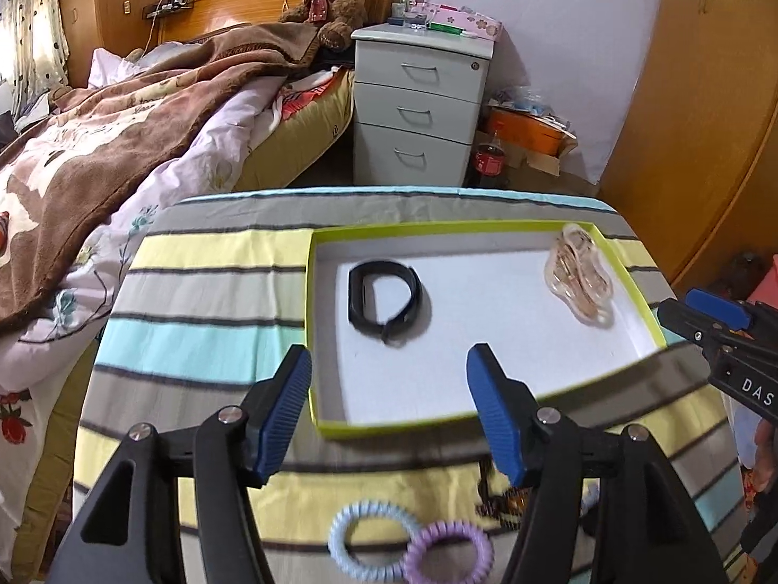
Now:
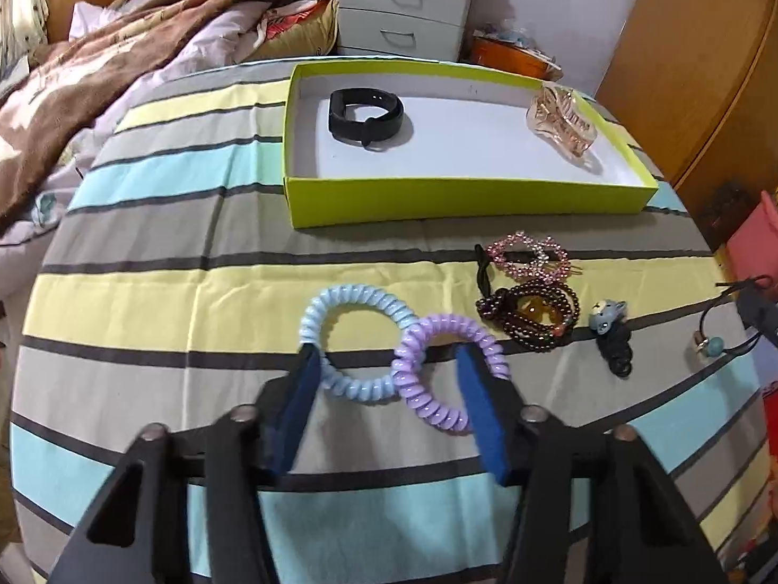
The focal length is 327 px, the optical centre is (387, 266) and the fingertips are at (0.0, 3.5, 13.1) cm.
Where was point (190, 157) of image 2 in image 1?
[214, 334]
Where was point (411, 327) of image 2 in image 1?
[419, 532]
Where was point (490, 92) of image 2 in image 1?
[510, 241]
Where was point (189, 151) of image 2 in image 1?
[211, 324]
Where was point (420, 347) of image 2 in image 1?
[425, 547]
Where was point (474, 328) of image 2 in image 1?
[472, 530]
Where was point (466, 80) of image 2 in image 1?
[487, 233]
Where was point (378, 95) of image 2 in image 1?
[396, 269]
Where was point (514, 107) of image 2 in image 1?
[533, 253]
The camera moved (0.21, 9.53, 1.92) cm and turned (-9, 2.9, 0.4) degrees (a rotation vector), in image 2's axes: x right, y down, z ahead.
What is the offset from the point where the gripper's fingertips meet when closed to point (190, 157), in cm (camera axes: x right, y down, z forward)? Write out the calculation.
Match in image 1: (214, 334)
Lens distortion: too large to triangulate
Depth ≈ 19.2 cm
Right of the camera ≈ -14.0 cm
Down from the camera ≈ -7.7 cm
From the fingertips = (right, down, depth) - fingertips = (-14.0, -7.7, 19.2) - (0.0, 3.5, 13.1) = (-14.0, -11.2, 6.1) cm
Would the fingertips close on that exact spot? no
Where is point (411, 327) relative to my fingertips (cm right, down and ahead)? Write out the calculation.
Match in image 1: (419, 532)
Lens distortion: too large to triangulate
Depth ≈ 13.6 cm
Right of the camera = (x - centre x) · depth / focal length = (411 - 387) · 13.6 / 327 = 1.0 cm
Down from the camera = (y - centre y) · depth / focal length = (327 - 266) · 13.6 / 327 = 2.5 cm
From the fingertips = (right, down, depth) - fingertips = (1.0, 2.5, 13.6) - (0.0, 3.5, 13.1) = (1.0, -1.0, 0.5) cm
Would the fingertips close on that exact spot? maybe
